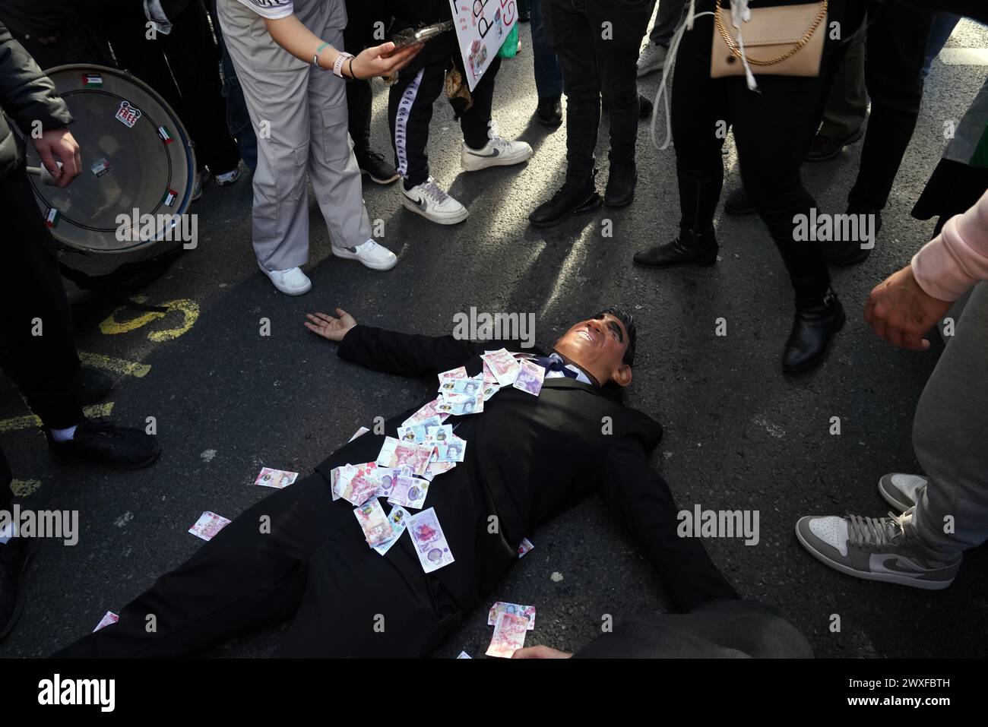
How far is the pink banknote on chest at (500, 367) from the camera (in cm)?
270.9
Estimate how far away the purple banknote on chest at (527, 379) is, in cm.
267.2
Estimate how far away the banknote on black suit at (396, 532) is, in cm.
236.3
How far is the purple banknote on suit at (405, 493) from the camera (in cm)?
242.6
